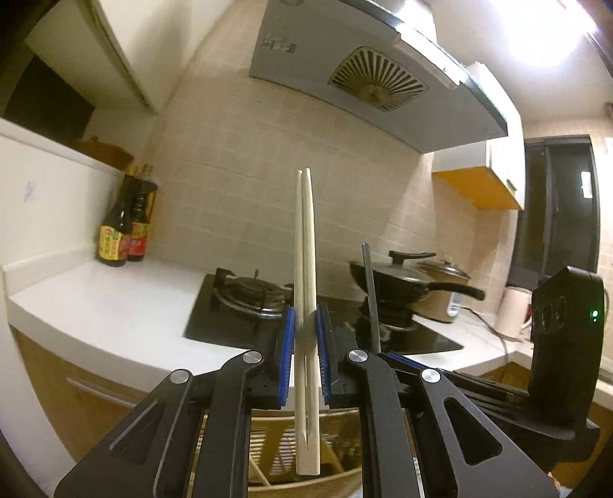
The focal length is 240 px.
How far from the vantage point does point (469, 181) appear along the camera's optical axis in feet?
3.08

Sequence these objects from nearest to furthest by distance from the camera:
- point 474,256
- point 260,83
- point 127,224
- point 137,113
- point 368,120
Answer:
point 127,224 < point 137,113 < point 260,83 < point 368,120 < point 474,256

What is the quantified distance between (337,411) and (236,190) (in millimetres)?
757

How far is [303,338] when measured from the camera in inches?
4.65

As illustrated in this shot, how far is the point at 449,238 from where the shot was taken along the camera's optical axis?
114.8 centimetres

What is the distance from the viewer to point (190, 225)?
753mm

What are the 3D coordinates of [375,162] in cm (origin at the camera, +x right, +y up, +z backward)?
(30.0, 39.7, -94.0)

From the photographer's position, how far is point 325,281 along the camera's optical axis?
945mm

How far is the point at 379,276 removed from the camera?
633mm

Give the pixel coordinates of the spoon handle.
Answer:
[371,295]

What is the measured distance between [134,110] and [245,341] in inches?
34.77

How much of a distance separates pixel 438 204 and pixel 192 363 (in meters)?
1.26

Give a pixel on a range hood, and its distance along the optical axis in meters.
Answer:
(364, 77), 0.625 meters

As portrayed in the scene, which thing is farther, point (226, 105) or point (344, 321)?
point (226, 105)

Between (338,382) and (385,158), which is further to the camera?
(385,158)

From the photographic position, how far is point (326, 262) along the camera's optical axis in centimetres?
93.5

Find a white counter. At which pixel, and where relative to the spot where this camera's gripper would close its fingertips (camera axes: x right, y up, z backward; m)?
[115,310], offset (-0.322, -0.061, -0.163)

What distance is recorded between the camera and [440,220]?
1108mm

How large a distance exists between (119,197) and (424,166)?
1266 mm

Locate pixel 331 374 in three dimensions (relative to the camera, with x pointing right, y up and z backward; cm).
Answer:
(0.9, -4.1, -7.3)
